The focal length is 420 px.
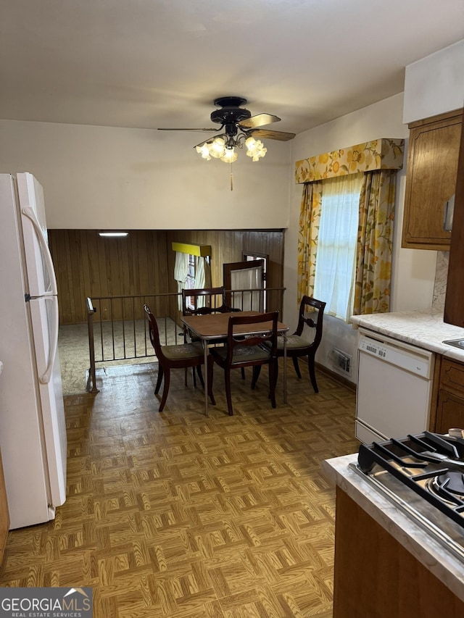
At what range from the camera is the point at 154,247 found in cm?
1001

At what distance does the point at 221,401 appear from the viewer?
396 cm

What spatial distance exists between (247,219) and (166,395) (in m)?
2.32

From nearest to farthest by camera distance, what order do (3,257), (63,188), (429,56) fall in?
(3,257), (429,56), (63,188)

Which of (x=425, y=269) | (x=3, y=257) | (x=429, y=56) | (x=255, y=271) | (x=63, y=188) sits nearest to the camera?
(x=3, y=257)

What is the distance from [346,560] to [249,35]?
2.46 metres

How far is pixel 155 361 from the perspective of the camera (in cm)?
536

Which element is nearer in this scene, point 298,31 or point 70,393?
point 298,31

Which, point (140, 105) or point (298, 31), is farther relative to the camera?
point (140, 105)

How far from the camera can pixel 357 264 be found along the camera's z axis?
3744 mm

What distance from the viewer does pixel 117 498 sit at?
2.54 metres

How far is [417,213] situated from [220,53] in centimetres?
161

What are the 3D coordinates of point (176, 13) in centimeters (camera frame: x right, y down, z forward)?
(-27, -143, 204)

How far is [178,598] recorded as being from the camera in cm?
185

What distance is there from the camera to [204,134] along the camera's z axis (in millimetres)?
4504

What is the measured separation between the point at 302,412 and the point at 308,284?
5.04 feet

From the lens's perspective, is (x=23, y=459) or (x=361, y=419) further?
(x=361, y=419)

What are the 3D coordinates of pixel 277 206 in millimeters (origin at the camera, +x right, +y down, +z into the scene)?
(539, -1226, 5047)

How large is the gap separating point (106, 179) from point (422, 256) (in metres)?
3.10

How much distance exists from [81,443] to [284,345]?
1.86 meters

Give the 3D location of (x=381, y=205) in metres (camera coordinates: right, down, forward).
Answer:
(1.23, -0.85, 3.47)

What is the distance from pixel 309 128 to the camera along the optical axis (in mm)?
4562

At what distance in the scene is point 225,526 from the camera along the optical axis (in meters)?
2.30
